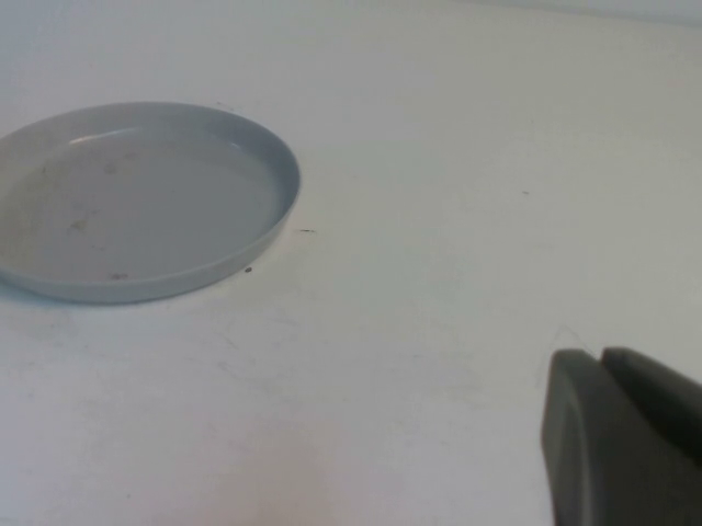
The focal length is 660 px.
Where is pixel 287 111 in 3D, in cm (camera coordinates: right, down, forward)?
(-4.9, -13.4, 53.7)

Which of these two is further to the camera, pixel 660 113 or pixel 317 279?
pixel 660 113

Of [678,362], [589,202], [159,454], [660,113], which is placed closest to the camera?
[159,454]

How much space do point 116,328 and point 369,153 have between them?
23.5cm

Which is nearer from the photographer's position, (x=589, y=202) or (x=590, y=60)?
(x=589, y=202)

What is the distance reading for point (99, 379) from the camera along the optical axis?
1.031ft

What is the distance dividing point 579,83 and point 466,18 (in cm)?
18.1

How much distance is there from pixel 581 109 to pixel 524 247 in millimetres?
228

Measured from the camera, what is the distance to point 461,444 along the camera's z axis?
0.30 meters

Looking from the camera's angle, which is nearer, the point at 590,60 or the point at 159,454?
the point at 159,454

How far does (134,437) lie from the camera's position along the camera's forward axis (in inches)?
11.42

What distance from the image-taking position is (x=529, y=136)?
0.53m

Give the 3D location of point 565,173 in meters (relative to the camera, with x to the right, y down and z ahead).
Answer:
(0.158, -0.076, 0.490)

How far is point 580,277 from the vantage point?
0.40 meters

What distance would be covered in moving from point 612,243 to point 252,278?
228 millimetres

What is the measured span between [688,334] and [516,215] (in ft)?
0.42

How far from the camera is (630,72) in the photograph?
2.143 feet

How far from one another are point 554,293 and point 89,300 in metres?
0.26

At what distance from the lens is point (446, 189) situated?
1.514ft

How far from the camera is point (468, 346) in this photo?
346mm

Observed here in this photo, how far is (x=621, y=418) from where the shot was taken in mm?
90

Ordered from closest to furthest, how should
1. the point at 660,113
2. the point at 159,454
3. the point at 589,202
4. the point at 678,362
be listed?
the point at 159,454 → the point at 678,362 → the point at 589,202 → the point at 660,113

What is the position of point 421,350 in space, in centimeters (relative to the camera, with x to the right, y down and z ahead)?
(3.7, 3.7, 34.1)
